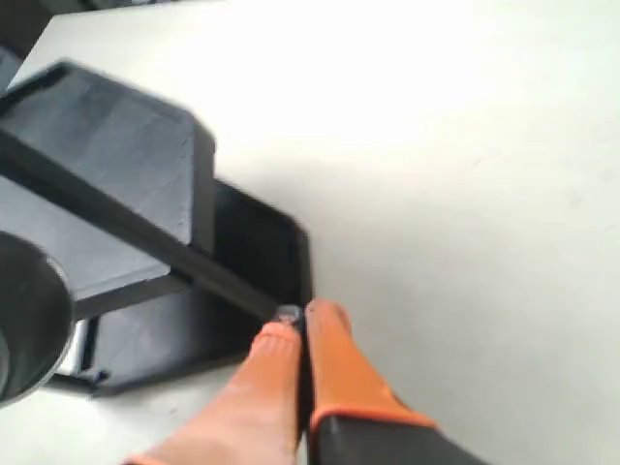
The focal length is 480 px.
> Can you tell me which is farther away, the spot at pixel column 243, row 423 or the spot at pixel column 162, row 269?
The spot at pixel column 162, row 269 is the farther one.
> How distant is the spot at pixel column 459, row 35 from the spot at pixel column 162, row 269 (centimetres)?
approx 36.7 cm
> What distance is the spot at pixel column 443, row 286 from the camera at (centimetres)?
Approximately 37.2 cm.
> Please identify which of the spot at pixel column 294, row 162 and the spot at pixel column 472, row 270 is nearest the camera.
The closer one is the spot at pixel column 472, row 270.
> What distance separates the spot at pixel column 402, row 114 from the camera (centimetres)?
Estimated at 45.6 cm.
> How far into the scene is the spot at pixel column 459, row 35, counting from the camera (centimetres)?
Estimated at 46.5 cm.
